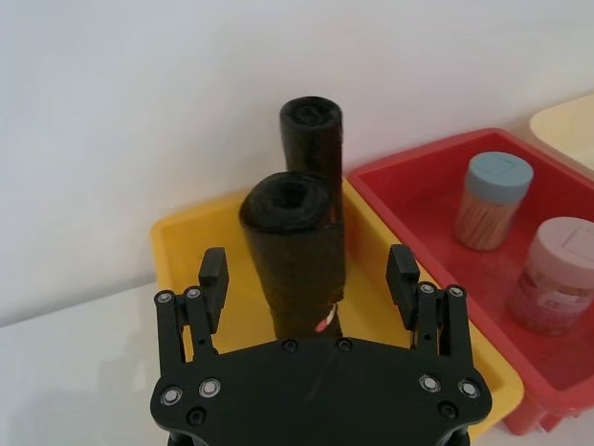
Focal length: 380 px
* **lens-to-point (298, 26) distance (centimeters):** 28.3
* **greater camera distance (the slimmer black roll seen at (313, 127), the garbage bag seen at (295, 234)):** slimmer black roll
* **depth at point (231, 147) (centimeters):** 32.8
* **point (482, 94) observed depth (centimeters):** 38.5
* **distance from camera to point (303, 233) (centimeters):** 17.1
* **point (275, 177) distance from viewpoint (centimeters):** 20.0
